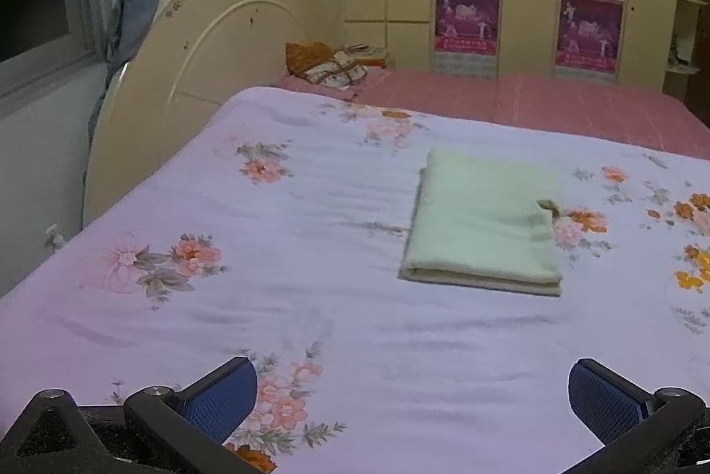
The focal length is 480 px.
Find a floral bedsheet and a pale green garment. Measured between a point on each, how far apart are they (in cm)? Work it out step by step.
Floral bedsheet: pixel (262, 245), depth ≈ 55.5 cm
Pale green garment: pixel (479, 230), depth ≈ 60.9 cm
Difference in the image plane ≈ 26.6 cm
Depth difference = 60.9 − 55.5 = 5.4 cm
Distance = √(difference in the image plane² + depth difference²) = √(26.6² + 5.4²) = 27.1 cm
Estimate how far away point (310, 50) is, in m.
2.06
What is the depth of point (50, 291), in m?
0.46
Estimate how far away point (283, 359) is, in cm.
41.7
